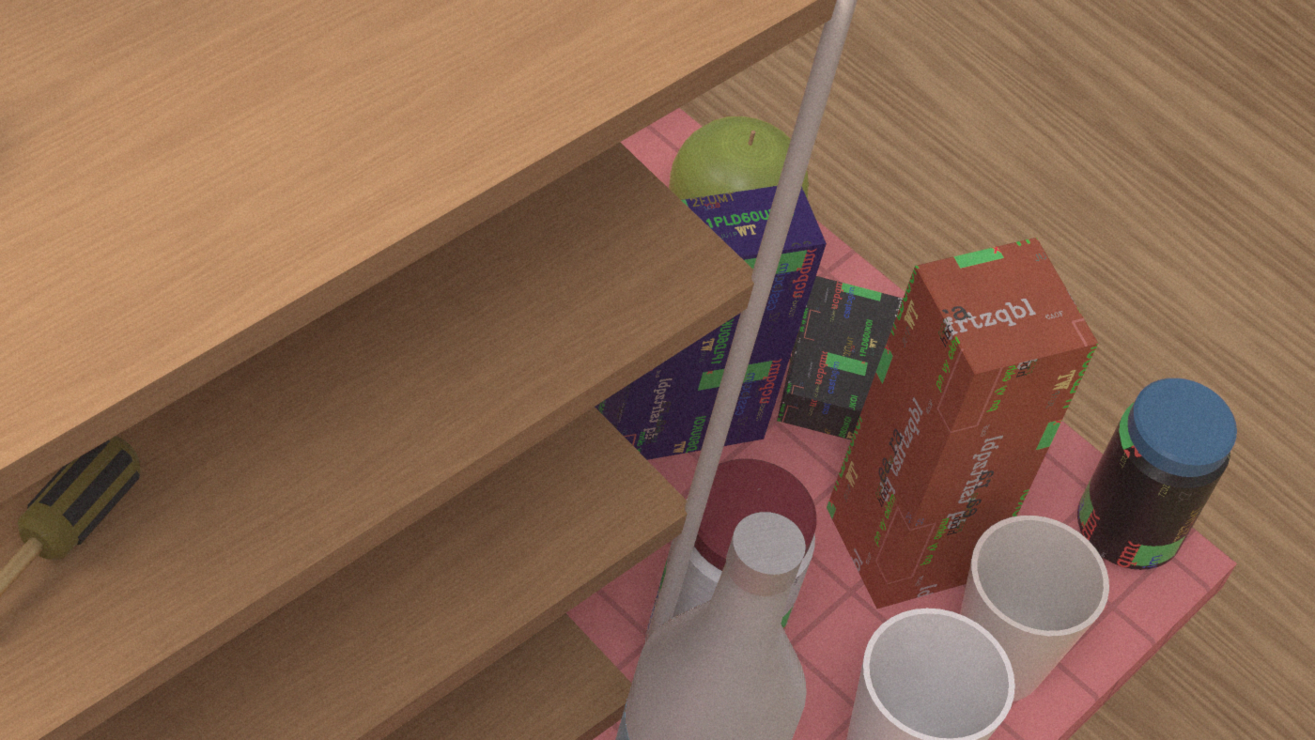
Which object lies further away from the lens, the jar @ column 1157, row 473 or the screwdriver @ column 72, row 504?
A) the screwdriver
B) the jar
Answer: B) the jar
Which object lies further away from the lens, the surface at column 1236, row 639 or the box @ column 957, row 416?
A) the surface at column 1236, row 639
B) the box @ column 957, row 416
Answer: A) the surface at column 1236, row 639
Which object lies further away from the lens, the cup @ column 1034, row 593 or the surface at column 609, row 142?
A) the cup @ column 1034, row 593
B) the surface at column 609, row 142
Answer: A) the cup @ column 1034, row 593
